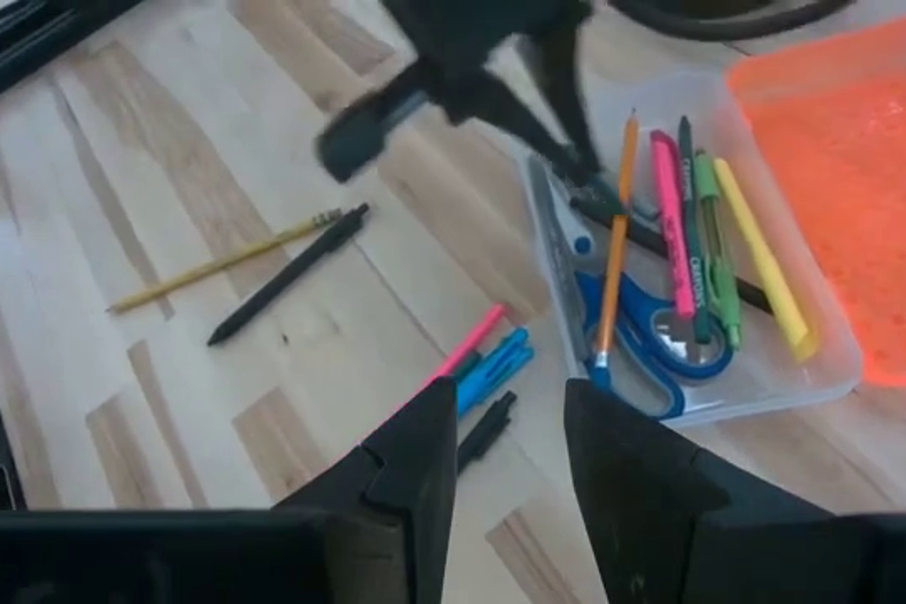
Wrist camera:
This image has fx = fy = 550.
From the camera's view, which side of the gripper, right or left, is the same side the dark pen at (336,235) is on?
left

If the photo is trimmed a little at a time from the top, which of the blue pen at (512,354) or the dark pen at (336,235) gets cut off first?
the dark pen

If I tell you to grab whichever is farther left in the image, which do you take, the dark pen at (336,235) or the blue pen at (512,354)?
the dark pen

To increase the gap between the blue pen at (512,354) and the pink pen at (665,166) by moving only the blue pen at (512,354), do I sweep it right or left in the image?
left

